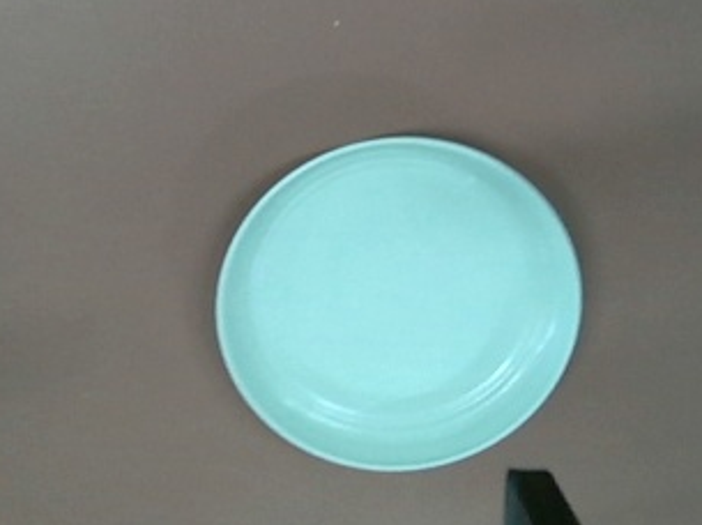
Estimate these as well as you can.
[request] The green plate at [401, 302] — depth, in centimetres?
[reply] ~51.1 centimetres.
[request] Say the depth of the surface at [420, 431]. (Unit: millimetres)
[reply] ~534 millimetres.
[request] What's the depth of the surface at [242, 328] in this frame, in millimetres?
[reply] ~503 millimetres.
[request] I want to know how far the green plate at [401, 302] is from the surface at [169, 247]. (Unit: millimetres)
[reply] ~134 millimetres.
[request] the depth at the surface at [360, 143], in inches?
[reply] ~17.9 inches.
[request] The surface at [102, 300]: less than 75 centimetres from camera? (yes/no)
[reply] Yes.
